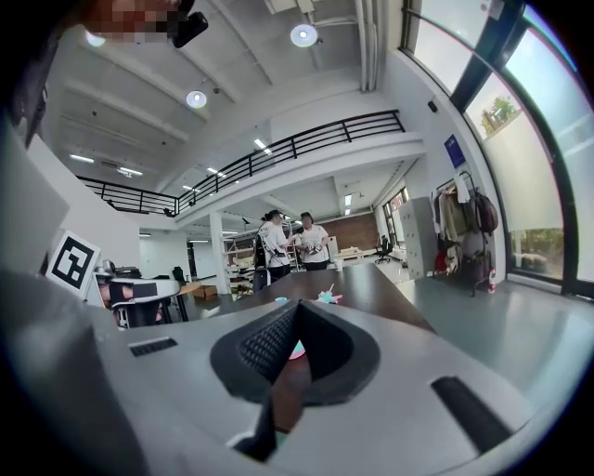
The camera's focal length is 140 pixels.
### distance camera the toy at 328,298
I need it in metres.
0.55 m

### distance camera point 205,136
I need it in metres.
4.01 m

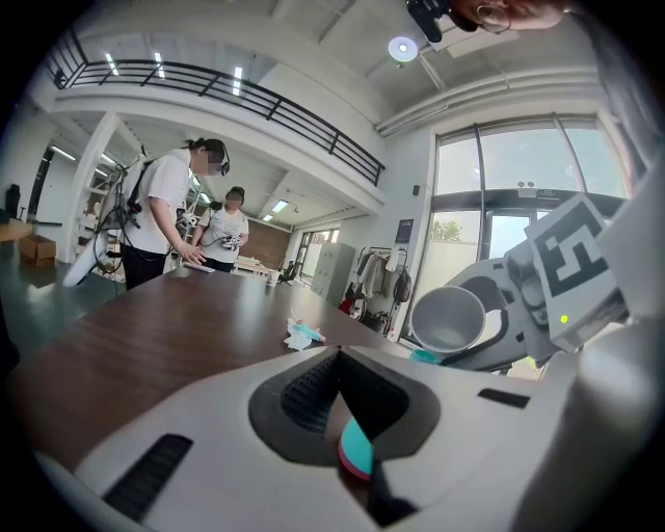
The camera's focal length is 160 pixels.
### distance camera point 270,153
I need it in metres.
1.87 m

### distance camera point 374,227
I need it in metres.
3.15 m

